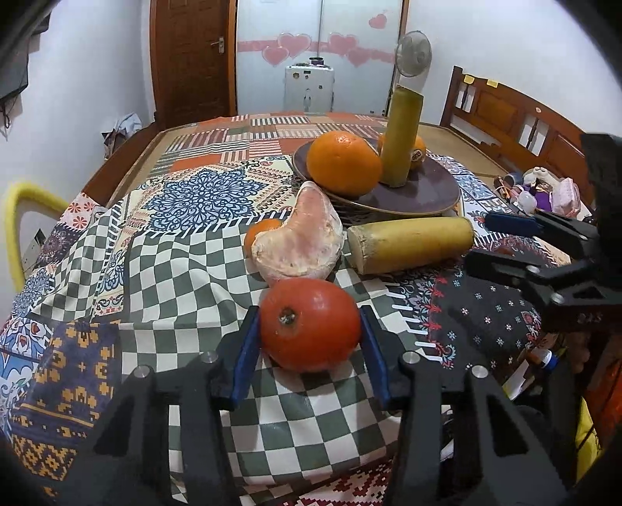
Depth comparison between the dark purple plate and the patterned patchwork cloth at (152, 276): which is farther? dark purple plate
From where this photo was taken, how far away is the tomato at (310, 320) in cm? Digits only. 9.3
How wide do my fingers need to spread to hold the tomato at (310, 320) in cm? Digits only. 4.5
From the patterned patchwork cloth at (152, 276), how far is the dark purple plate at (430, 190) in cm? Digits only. 28.6
